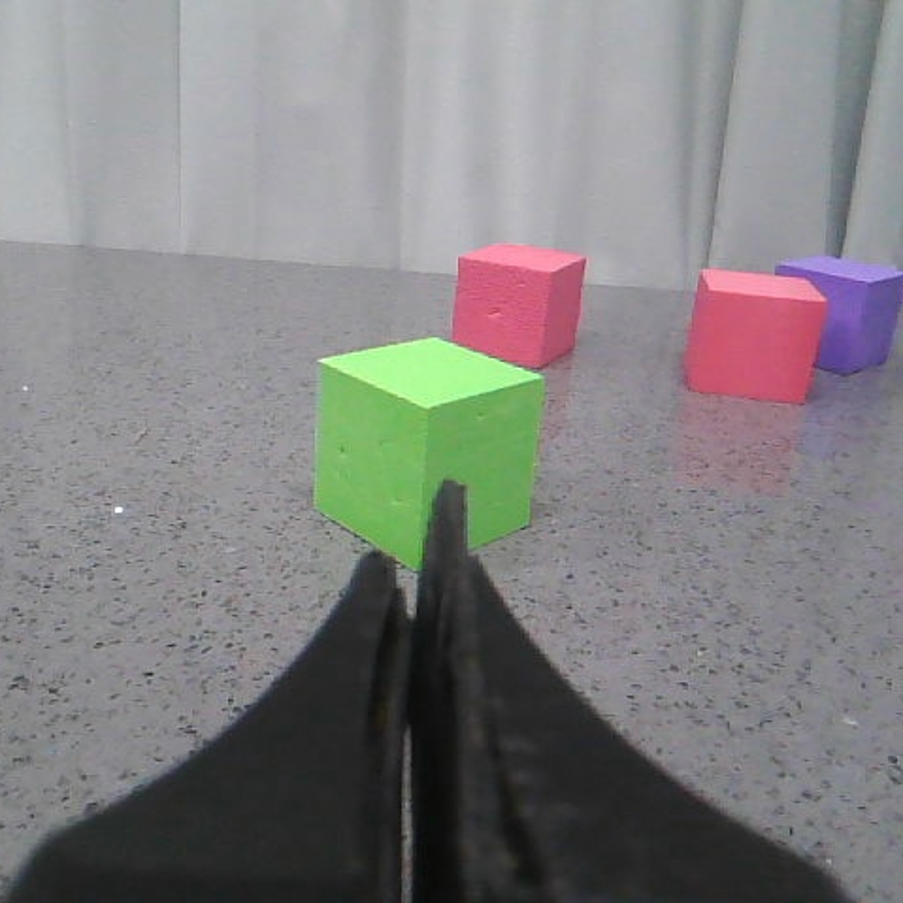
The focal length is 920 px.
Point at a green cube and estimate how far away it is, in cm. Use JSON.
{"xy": [428, 449], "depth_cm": 30.6}
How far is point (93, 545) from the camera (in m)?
0.324
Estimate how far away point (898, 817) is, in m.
0.229
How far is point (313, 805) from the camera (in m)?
0.063
